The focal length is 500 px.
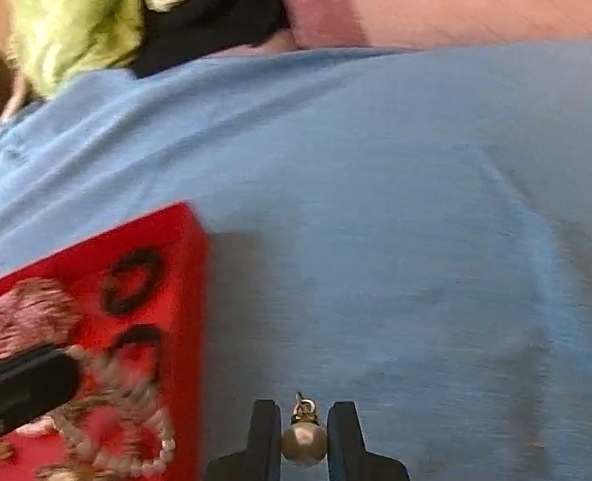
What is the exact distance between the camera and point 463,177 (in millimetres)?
316

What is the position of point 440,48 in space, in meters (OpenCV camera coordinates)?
(0.145, -0.197, 0.472)

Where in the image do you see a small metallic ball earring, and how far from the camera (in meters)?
(302, 438), 0.120 meters

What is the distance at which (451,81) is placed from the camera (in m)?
0.41

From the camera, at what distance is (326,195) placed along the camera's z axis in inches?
13.99

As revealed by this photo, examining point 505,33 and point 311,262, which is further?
point 505,33

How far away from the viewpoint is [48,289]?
1.150 feet

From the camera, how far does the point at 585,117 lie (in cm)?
31.2

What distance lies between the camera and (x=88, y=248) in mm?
375

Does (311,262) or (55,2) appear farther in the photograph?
(55,2)

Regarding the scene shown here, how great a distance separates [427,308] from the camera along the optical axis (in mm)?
257

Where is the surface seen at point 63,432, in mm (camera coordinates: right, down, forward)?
(-139, 112, 261)

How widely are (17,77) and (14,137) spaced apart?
0.17 m

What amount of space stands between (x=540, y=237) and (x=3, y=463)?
375 millimetres

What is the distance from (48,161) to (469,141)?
485 millimetres

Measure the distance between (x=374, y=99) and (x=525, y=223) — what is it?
8.15 inches

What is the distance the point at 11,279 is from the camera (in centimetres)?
38.8

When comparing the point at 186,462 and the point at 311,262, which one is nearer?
the point at 186,462
